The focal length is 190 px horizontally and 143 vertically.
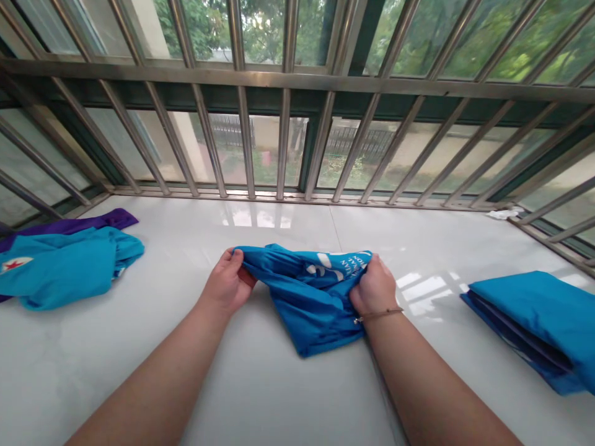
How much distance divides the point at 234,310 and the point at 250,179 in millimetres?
476

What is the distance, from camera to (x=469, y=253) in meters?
0.849

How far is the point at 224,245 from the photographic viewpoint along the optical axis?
590 mm

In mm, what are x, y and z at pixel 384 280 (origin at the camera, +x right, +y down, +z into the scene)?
(151, 132, 356)

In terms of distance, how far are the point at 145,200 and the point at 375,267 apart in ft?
2.479

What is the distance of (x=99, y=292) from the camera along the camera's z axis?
0.360m

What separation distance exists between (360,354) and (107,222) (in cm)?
71.5

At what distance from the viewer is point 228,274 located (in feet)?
1.103

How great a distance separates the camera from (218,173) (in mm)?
584

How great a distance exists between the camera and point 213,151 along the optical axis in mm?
532

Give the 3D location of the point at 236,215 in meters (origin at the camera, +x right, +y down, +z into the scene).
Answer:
(-0.252, -0.041, 0.775)

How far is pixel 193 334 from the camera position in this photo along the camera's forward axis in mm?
281

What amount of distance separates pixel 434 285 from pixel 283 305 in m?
1.054

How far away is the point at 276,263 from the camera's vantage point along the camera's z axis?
0.367 m

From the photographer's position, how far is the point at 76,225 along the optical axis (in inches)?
17.78

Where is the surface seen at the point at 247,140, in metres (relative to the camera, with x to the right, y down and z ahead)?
(-0.132, -0.288, 0.489)
